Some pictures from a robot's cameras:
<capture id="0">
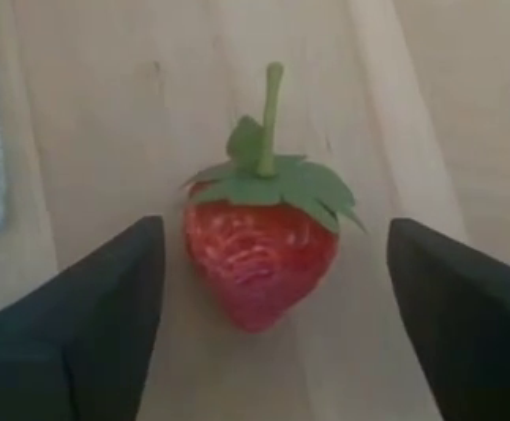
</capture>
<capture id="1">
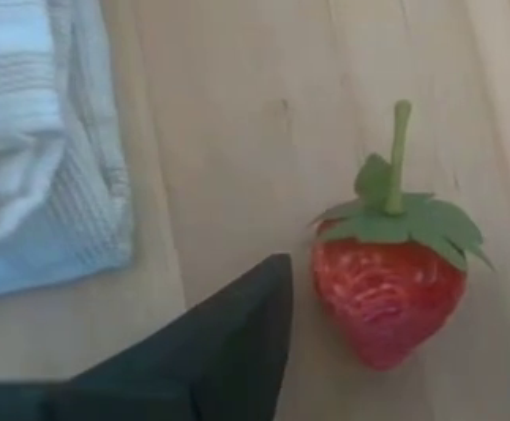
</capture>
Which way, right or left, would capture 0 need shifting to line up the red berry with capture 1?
right

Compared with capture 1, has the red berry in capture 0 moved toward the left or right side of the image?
left

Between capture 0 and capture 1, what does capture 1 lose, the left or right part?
right

